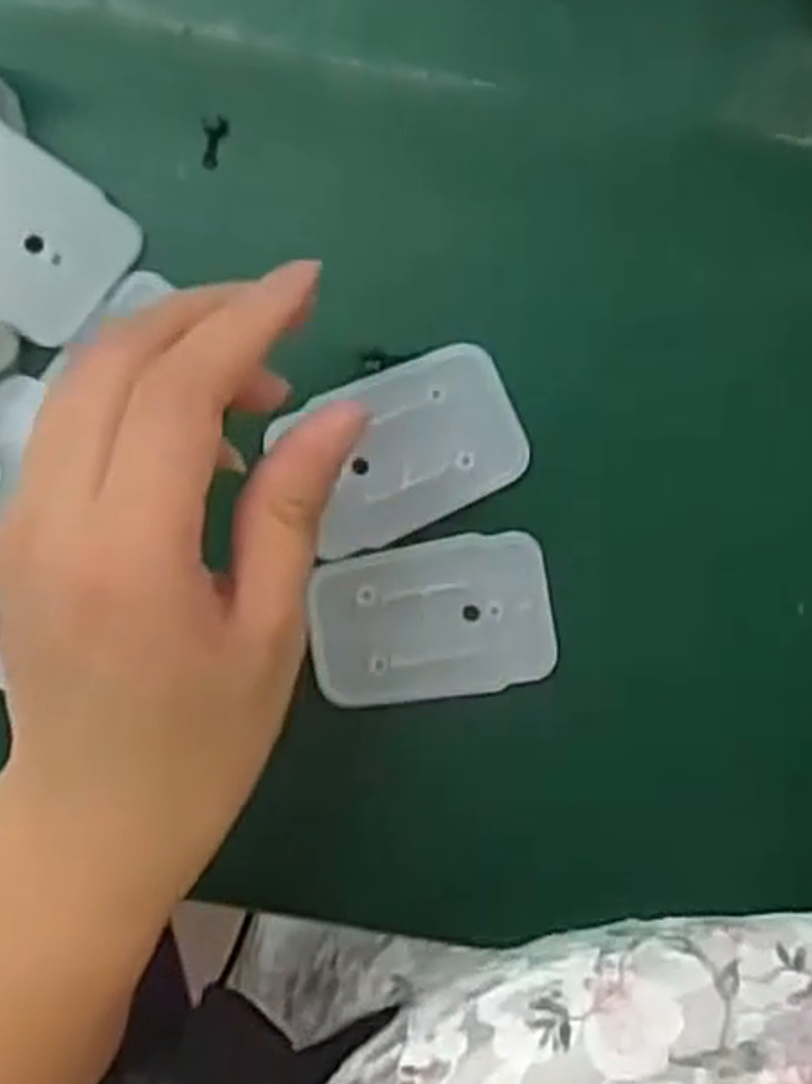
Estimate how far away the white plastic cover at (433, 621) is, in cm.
32.6
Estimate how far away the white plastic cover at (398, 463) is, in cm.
32.1
